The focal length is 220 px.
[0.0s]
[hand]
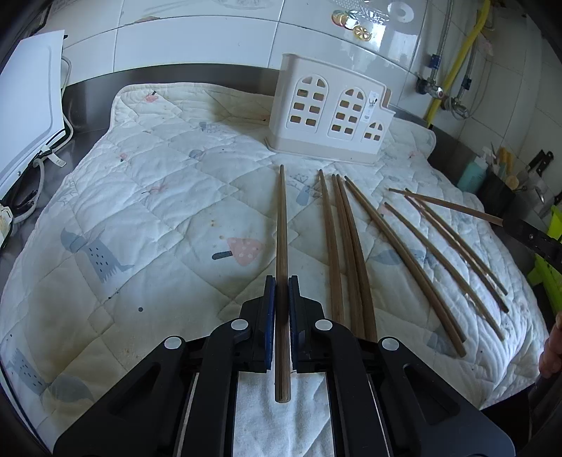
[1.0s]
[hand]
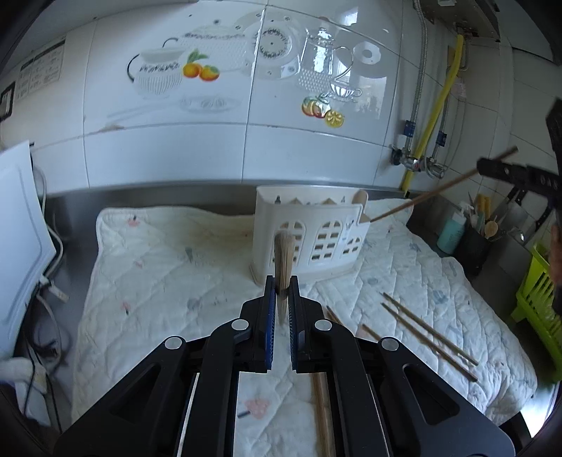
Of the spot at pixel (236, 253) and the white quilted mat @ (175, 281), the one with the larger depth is the spot at pixel (236, 253).
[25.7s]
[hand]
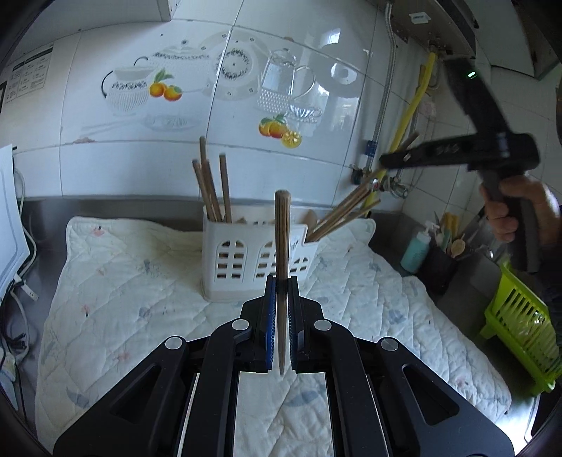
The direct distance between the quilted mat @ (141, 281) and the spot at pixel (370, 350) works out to 0.37 m.
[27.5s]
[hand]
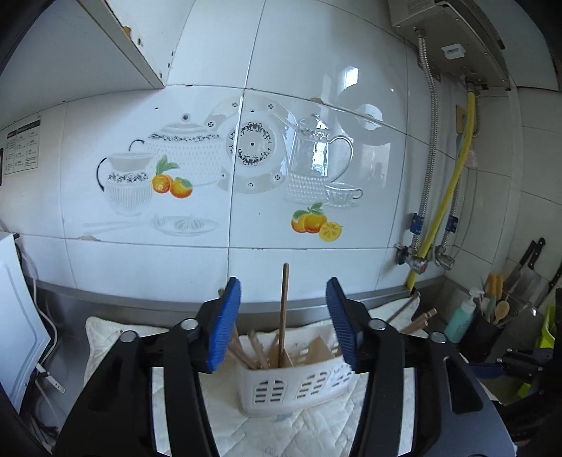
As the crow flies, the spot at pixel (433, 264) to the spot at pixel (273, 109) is 0.57 m.
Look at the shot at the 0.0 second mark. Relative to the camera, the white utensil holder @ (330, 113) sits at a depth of 0.26 m.
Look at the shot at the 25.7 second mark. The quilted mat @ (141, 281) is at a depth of 0.31 m.
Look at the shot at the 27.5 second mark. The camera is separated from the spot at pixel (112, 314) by 0.29 m.
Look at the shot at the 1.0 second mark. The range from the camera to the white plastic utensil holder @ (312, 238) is 0.31 m.
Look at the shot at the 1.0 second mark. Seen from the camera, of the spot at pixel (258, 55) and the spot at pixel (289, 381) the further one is the spot at pixel (258, 55).
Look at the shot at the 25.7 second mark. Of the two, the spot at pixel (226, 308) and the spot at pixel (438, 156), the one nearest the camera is the spot at pixel (438, 156).
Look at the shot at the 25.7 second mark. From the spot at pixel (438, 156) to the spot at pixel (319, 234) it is 0.23 m.
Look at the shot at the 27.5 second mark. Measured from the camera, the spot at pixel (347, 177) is 0.36 m away.
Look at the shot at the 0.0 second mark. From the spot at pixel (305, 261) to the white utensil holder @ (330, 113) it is 0.22 m.
